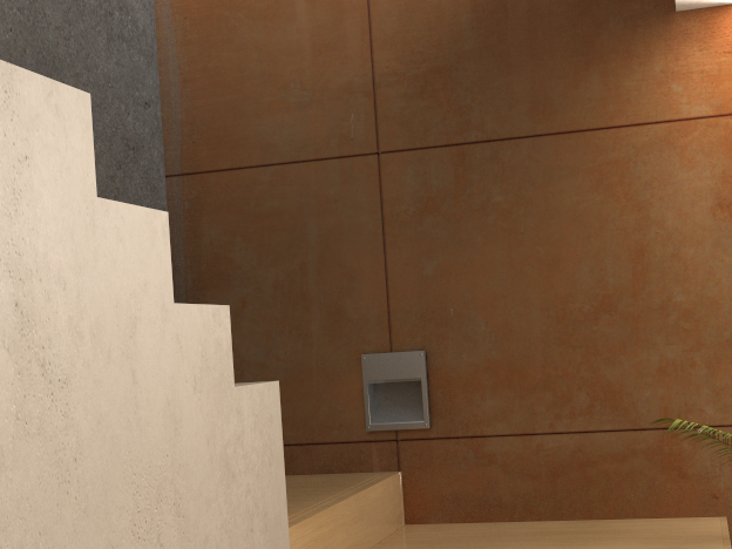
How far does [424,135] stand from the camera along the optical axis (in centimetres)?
351

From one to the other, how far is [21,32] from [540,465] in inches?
79.8

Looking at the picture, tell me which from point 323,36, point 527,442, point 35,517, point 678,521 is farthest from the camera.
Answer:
point 323,36

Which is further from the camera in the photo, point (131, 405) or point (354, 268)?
point (354, 268)

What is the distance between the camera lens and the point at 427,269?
3480mm

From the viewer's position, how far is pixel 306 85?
12.0ft

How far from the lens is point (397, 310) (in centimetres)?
351

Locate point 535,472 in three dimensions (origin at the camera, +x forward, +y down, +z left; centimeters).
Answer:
(334, 64, -55)

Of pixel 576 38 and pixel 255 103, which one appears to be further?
pixel 255 103

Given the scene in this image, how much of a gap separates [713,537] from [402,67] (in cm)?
181

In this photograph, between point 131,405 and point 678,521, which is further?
point 678,521

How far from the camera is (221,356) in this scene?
2263 millimetres

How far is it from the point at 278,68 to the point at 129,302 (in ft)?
6.26

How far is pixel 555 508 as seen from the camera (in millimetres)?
3312

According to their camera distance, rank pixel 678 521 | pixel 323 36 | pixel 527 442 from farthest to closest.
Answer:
pixel 323 36 > pixel 527 442 > pixel 678 521

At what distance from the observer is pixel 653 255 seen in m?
3.25

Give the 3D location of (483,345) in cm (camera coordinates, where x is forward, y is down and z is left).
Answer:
(341, 23, -39)

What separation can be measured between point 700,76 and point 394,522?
173 centimetres

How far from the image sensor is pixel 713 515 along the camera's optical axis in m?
3.16

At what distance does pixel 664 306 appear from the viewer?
127 inches

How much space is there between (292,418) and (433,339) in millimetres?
571

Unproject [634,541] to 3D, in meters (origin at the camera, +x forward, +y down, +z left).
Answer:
(2.89, 0.76, -0.77)

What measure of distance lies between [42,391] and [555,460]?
204 centimetres
